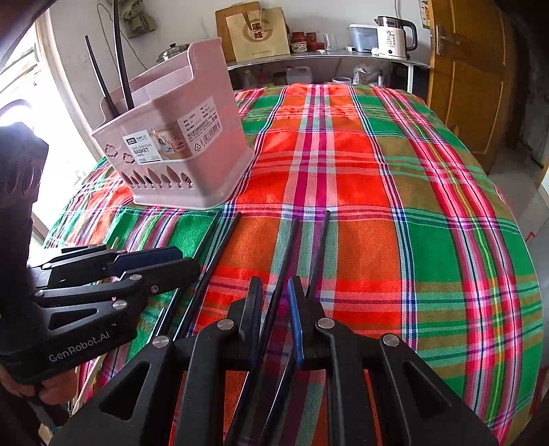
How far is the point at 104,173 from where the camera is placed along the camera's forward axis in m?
0.325

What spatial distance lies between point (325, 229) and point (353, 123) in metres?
0.183

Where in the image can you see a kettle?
(395, 37)

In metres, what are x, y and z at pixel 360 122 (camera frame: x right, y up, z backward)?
(0.116, 0.136, -0.245)

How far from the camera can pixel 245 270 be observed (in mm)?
138

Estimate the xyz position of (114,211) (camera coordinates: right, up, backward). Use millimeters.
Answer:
(-208, 17, -217)

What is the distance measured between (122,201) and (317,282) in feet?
0.849

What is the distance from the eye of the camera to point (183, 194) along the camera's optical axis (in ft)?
0.607

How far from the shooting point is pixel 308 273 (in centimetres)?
12.8

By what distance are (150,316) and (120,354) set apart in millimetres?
47

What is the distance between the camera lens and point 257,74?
111.7cm

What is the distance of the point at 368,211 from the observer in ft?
0.484

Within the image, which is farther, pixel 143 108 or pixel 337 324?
pixel 143 108

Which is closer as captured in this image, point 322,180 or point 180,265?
point 180,265

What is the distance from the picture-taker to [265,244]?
148mm

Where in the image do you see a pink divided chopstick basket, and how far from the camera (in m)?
(223, 161), 0.179 m

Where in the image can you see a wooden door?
(467, 68)

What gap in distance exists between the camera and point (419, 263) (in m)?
0.113

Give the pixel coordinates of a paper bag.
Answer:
[257, 34]

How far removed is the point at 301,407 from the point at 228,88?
0.243m

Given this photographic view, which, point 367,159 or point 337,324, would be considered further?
point 367,159
